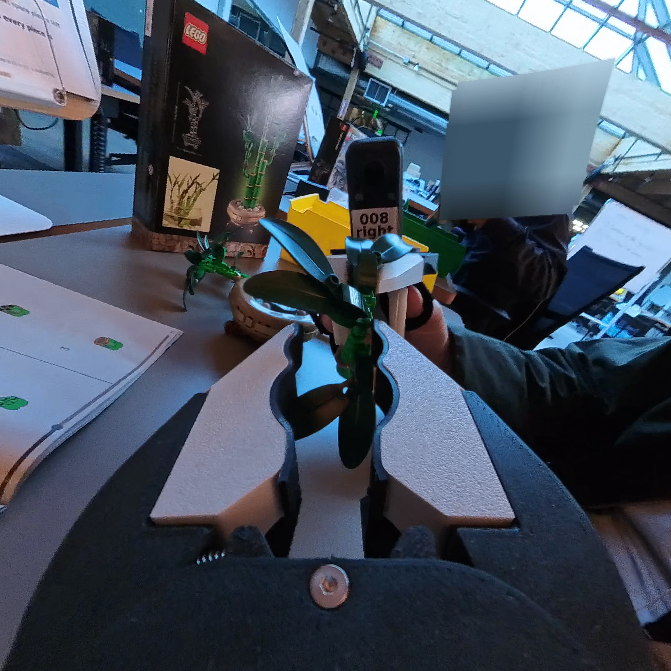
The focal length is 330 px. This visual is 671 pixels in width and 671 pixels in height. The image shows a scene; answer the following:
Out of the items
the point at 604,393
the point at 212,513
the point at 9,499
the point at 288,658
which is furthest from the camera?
the point at 604,393

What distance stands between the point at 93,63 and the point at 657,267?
445.6cm

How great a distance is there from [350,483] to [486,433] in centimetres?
20.2

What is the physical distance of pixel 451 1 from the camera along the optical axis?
4.818 meters

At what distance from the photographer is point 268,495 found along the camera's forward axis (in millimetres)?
68

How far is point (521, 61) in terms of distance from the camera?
4.865 metres

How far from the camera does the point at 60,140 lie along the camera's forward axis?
2.806 metres

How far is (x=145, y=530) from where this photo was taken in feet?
0.197

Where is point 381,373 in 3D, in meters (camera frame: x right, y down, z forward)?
(0.015, 0.012, 0.102)

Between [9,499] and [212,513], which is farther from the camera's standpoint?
[9,499]

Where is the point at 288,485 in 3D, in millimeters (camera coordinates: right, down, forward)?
(-10, 33, 71)

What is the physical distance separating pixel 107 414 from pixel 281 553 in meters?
0.150

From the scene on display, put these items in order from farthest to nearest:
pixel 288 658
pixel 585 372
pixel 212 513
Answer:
pixel 585 372, pixel 212 513, pixel 288 658

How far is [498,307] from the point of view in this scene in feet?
3.651

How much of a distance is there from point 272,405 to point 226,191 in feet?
1.517

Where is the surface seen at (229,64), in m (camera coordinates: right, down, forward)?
(-0.119, -0.306, 0.397)

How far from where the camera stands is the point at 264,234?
0.562 metres

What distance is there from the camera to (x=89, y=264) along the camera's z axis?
370 mm

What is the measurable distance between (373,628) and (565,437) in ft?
1.272

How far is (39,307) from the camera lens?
0.286m

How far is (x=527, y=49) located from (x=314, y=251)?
6.661 metres

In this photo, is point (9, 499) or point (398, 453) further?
point (9, 499)

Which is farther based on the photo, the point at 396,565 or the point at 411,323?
the point at 411,323
